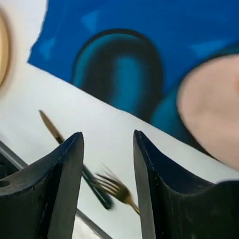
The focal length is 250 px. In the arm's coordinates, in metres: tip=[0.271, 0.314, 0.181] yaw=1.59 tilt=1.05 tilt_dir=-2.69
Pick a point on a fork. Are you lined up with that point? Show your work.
Fork: pixel (119, 188)
Where the gripper would land if it went straight down: (193, 125)
Offset right in the image ~ -0.102 m
Offset up in the image ~ -0.085 m
Image right, in the arm's axes = (cos(yaw), sin(yaw)) = (cos(1.59), sin(1.59)) = (-0.019, 1.000)
Image up, in the arm's axes = (-sin(yaw), cos(yaw)) = (-1.000, -0.019)
Move = offset right * image right + offset up * image up = -0.102 * (-0.019, 1.000) + (-0.085) * (-1.000, -0.019) = (0.087, -0.100) m
New position = tip + move = (0.271, 0.314) + (0.087, -0.100) = (0.358, 0.214) m
Distance to move = sqrt(0.087**2 + (-0.100)**2) = 0.133 m
Lined up (within 0.02 m)? 0.133 >= 0.02, so no
